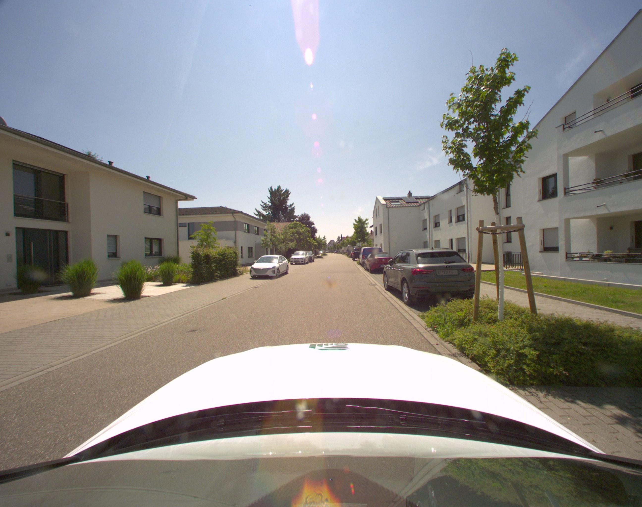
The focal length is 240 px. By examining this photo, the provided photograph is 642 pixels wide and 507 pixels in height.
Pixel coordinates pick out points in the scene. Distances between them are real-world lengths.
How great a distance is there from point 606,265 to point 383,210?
24730mm

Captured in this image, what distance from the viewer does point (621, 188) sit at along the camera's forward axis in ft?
28.7

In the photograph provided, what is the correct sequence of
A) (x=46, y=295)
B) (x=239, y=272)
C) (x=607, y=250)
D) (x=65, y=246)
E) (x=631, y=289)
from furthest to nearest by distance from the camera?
(x=239, y=272) → (x=65, y=246) → (x=607, y=250) → (x=46, y=295) → (x=631, y=289)

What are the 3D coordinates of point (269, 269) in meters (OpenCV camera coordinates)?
(-3.55, 1.12, 15.11)

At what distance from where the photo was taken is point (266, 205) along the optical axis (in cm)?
7320

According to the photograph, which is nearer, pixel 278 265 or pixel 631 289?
pixel 631 289

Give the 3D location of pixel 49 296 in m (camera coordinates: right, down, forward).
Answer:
(-9.99, 1.60, 8.71)

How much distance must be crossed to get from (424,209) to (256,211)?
50427mm

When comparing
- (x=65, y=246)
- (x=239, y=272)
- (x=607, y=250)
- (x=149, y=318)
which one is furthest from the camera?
(x=239, y=272)

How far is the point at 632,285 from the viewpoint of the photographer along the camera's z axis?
25.7 ft

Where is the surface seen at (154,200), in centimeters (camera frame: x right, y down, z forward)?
(-1144, -338, 1604)

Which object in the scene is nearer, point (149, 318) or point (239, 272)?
point (149, 318)

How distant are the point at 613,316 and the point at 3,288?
19.0 meters

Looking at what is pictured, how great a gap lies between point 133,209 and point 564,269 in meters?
22.7

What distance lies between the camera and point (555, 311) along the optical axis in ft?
18.3

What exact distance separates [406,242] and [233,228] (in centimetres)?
2263

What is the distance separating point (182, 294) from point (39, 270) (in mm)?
5249

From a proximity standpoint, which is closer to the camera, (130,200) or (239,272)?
(130,200)

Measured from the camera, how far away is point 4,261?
30.8 ft

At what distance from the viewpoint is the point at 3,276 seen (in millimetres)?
9358

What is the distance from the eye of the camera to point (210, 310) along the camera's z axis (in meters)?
7.27

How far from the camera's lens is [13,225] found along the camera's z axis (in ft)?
31.8

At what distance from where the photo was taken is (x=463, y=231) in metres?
21.7
